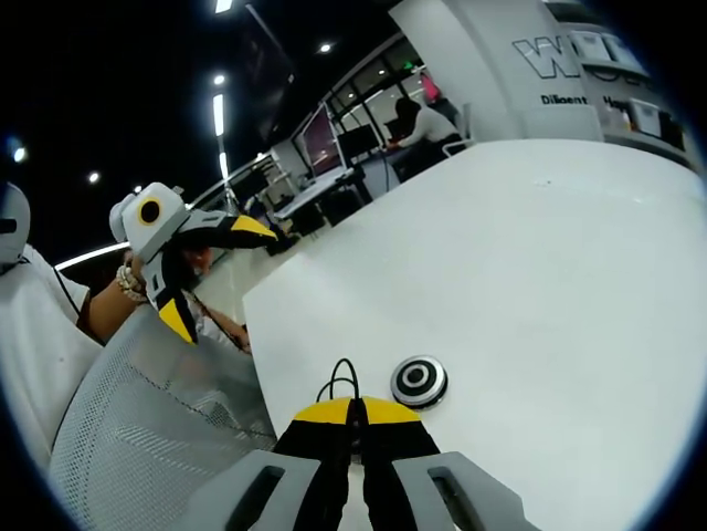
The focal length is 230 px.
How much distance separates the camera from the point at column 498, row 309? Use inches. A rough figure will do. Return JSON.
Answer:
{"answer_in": 7}
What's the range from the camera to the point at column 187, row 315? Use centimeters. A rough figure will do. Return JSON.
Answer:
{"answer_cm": 16}
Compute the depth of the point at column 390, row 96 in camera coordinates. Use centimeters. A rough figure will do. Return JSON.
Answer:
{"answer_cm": 288}
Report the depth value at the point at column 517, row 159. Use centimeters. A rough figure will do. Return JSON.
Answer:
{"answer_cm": 49}
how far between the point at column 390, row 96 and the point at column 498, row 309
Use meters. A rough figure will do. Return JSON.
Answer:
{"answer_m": 4.06}
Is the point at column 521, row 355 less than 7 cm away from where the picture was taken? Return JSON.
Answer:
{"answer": false}
